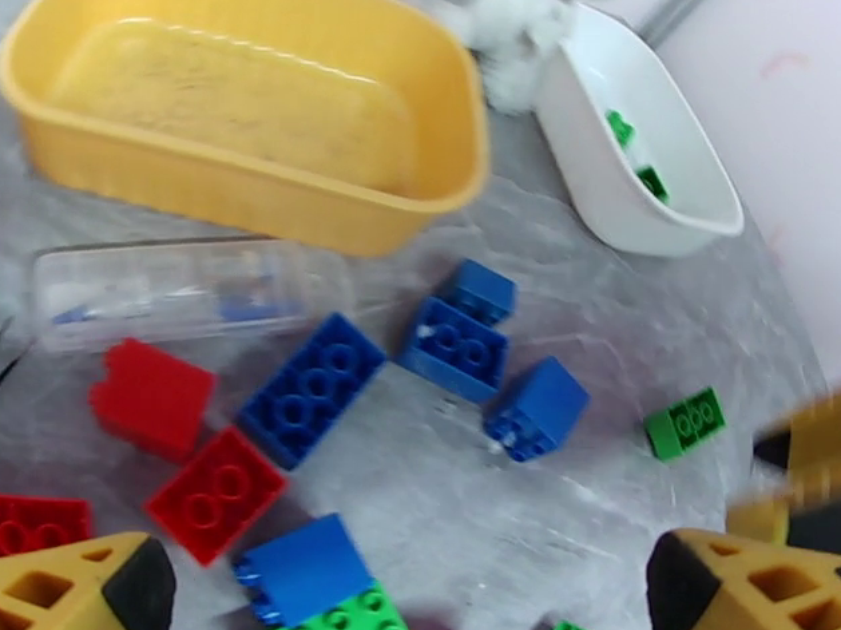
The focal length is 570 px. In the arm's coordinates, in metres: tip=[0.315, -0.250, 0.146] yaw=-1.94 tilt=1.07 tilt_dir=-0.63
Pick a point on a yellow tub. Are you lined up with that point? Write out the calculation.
Yellow tub: at (219, 84)
Where the gripper would land if lowered vertically: (283, 576)
Offset right in the picture ≈ -0.063 m
Offset up in the picture ≈ 0.251 m
Picture right, in the arm's axes = (cos(yaw), sin(yaw)) = (cos(-1.94), sin(-1.94)) = (-0.361, -0.933)
Picture up, in the arm's axes = (-sin(yaw), cos(yaw)) = (0.933, -0.361)
Move = offset right × picture right + offset up × picture up = -0.063 × (-0.361, -0.933) + 0.251 × (0.933, -0.361) = (0.257, -0.032) m
New position = tip + move = (0.315, -0.250) + (0.257, -0.032) = (0.572, -0.282) m
Distance to move = √(0.257² + (-0.032)²) = 0.259 m
Lined up (within 0.02 m)? 0.259 ≥ 0.02, so no
